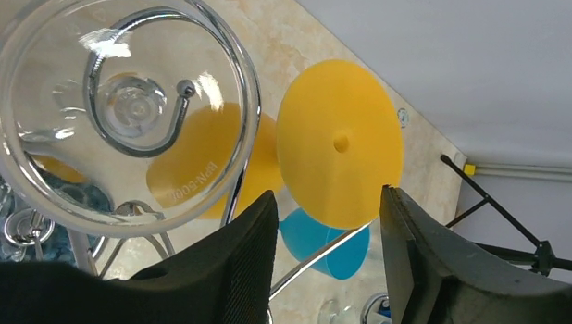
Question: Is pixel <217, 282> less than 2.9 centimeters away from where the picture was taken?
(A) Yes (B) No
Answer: B

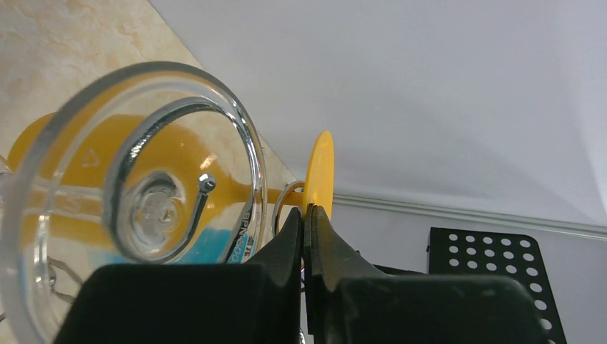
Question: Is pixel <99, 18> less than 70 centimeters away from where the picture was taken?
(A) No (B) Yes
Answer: B

